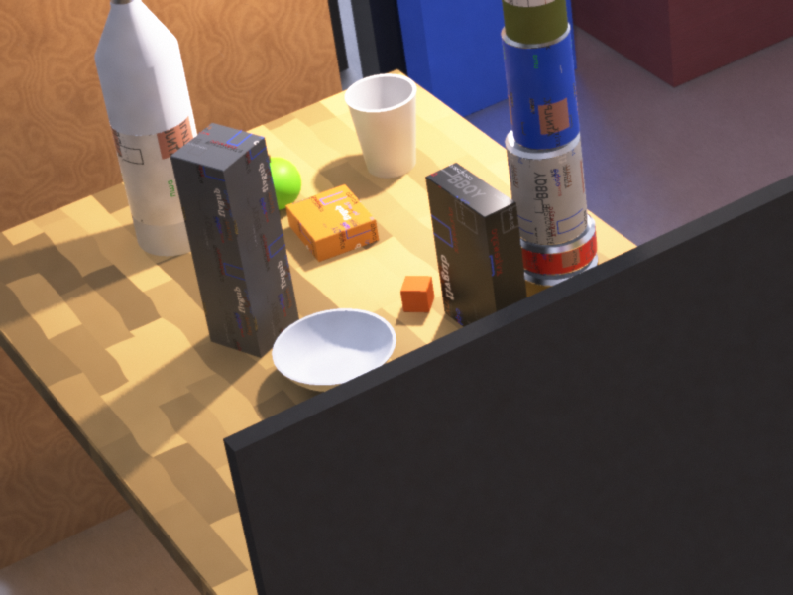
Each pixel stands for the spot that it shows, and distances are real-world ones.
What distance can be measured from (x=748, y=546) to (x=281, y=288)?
1.761ft

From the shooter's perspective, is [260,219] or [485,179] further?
[485,179]

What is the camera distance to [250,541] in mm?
1779

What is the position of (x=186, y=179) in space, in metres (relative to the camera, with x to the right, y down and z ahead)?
(-0.204, -0.114, 2.182)

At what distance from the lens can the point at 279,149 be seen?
2599mm

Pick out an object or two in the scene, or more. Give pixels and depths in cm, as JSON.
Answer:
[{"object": "box", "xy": [332, 223], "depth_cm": 240.7}]

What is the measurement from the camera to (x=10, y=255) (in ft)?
8.166

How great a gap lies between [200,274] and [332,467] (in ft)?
1.719

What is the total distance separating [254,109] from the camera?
2.869 meters

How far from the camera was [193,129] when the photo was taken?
2.399 meters

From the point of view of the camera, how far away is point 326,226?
7.886 feet

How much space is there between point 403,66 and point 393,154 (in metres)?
1.364

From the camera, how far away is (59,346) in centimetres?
233.5

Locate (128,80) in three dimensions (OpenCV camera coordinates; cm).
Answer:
(-27.7, -22.4, 231.9)

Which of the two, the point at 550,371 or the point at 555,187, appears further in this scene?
the point at 555,187

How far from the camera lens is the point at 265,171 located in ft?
7.212

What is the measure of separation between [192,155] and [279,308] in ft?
0.651

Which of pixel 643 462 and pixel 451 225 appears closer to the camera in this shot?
pixel 643 462
